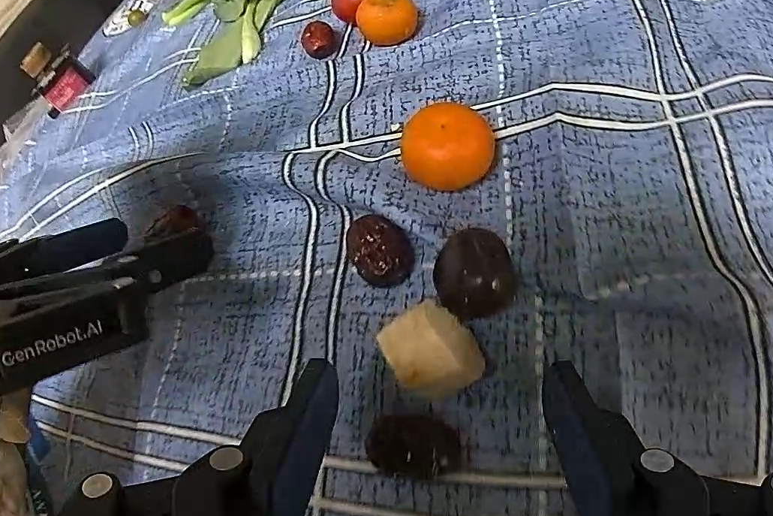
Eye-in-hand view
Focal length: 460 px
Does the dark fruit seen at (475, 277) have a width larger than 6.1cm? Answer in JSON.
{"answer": false}
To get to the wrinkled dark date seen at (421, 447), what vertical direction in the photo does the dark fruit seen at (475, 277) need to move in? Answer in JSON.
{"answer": "down"}
